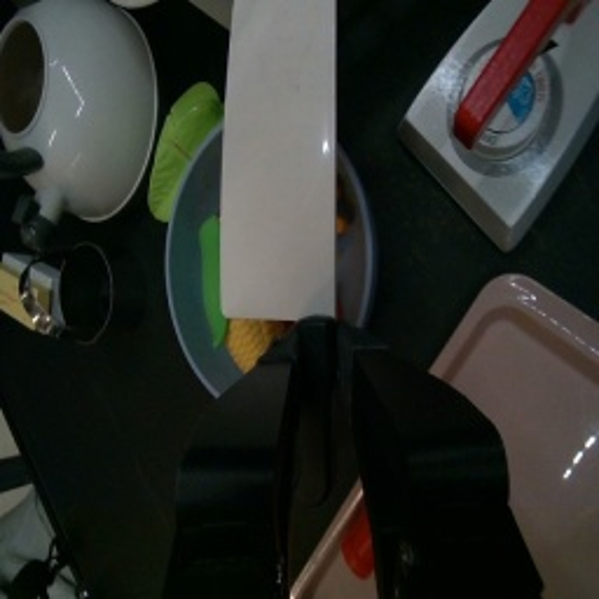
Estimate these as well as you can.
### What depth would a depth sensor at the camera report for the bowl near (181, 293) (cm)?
22.5

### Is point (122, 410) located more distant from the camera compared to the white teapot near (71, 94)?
yes

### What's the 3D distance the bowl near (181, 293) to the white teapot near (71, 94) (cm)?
12.7

